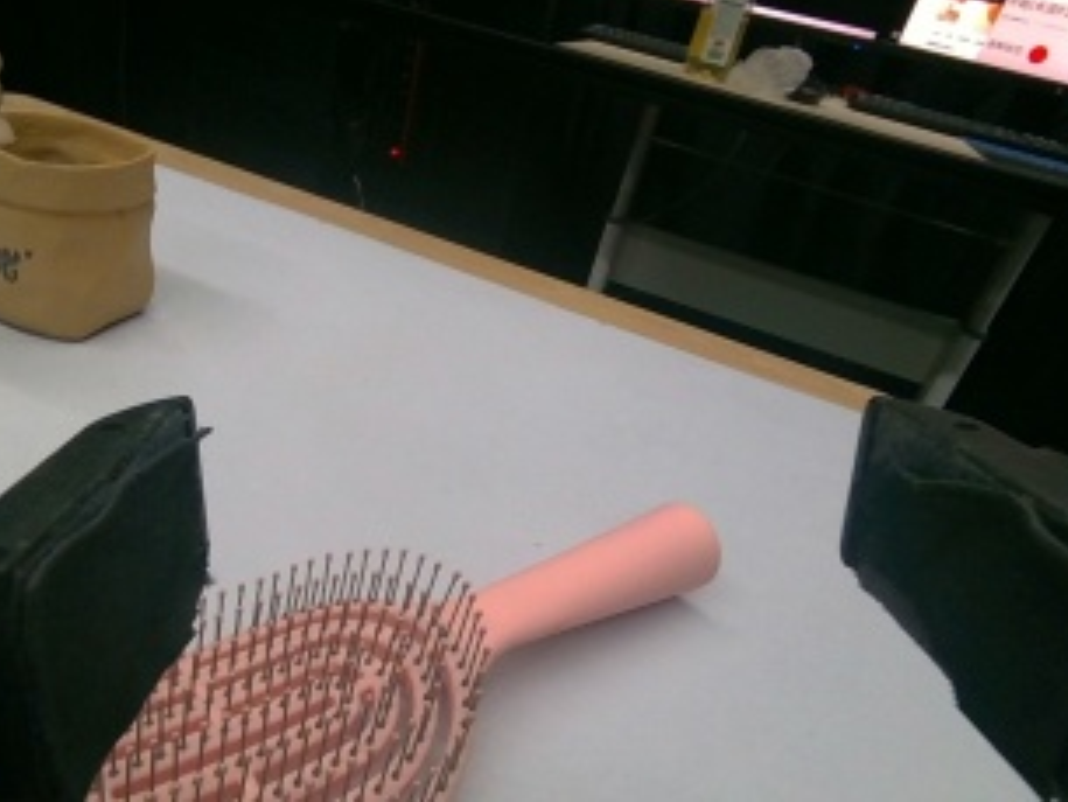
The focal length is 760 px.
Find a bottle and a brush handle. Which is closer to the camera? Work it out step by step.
Bottle: pixel (723, 22), depth ≈ 118.1 cm
Brush handle: pixel (649, 562), depth ≈ 23.5 cm
Depths: 23.5 < 118.1
Closer: brush handle
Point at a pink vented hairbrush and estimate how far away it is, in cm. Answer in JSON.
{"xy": [316, 702], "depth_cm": 18.0}
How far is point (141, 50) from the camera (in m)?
1.456
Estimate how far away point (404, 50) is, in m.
1.831
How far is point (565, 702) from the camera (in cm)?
21.6
